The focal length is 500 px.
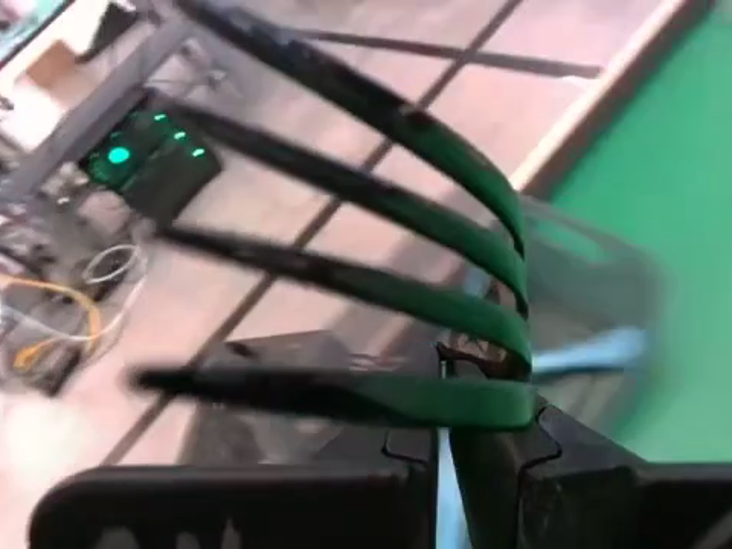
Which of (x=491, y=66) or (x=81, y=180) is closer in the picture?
(x=491, y=66)

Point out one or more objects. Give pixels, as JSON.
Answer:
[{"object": "fork", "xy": [429, 296]}]

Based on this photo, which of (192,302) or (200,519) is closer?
(200,519)

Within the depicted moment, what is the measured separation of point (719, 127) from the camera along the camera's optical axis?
0.324 metres

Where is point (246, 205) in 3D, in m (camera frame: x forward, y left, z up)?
(2.245, 0.531, 0.309)

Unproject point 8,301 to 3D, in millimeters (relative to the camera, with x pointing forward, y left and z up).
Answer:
(2666, 1857, -140)

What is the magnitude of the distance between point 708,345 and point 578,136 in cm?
18.3

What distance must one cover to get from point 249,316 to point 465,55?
1285mm

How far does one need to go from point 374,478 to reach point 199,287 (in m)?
2.153

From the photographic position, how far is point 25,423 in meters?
2.200

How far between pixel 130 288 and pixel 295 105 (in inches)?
46.20

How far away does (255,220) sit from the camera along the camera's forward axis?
7.042 feet

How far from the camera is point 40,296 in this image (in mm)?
2603

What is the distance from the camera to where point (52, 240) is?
2.764 metres

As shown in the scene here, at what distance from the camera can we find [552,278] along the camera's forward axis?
1.072ft

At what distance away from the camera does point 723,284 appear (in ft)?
0.891

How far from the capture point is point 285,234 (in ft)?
6.499
